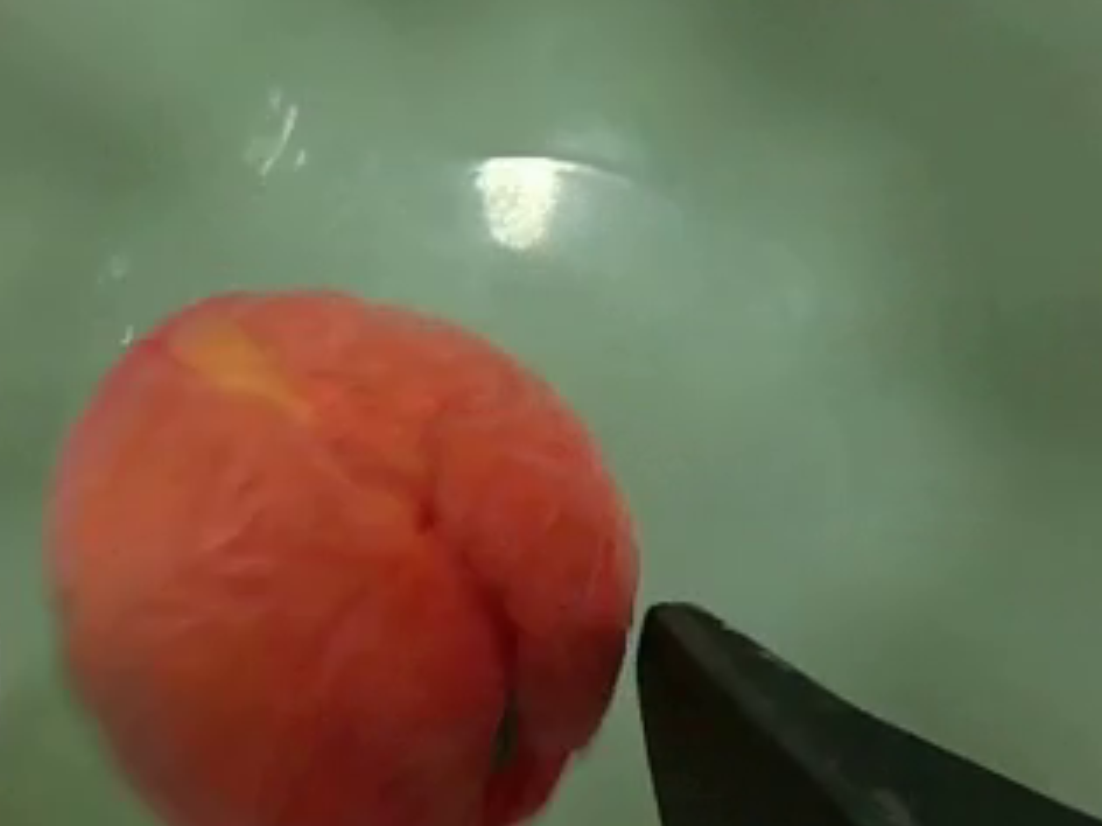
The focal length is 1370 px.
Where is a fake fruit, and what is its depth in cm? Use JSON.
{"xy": [344, 537], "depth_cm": 12.6}
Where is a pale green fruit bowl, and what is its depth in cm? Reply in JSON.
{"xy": [792, 26], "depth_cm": 19.3}
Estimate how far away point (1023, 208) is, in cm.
18.6
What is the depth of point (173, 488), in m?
0.132
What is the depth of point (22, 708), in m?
0.205
